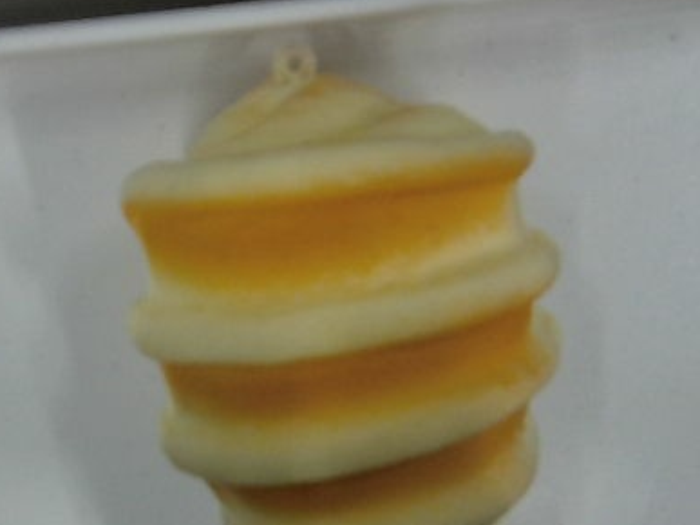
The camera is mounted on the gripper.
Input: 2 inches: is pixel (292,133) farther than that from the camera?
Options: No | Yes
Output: Yes
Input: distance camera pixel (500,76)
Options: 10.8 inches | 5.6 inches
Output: 5.6 inches
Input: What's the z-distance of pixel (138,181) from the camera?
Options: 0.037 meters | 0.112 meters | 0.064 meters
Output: 0.112 meters
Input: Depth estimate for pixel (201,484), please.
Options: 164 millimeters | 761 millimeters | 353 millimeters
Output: 164 millimeters
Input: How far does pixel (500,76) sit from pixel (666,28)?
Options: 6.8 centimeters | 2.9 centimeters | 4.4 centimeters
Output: 2.9 centimeters
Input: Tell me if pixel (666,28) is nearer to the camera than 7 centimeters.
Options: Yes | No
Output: No
